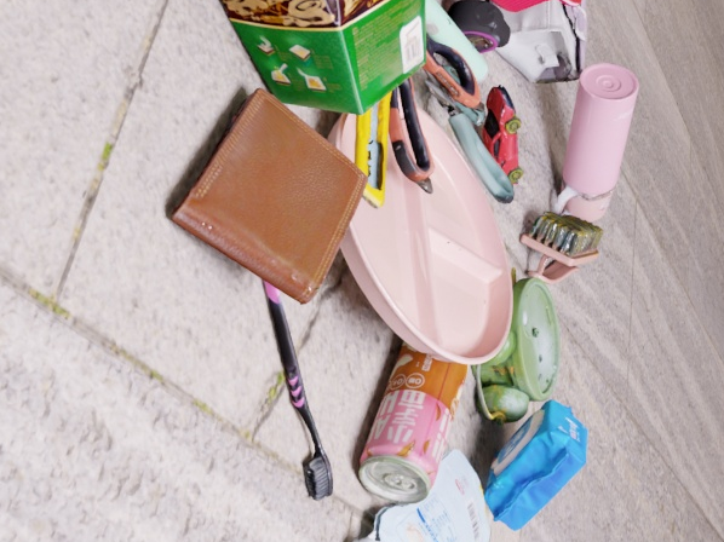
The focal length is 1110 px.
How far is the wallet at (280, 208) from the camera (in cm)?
70.8
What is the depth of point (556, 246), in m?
1.208
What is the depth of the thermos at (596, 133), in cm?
126.2
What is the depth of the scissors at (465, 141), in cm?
99.8
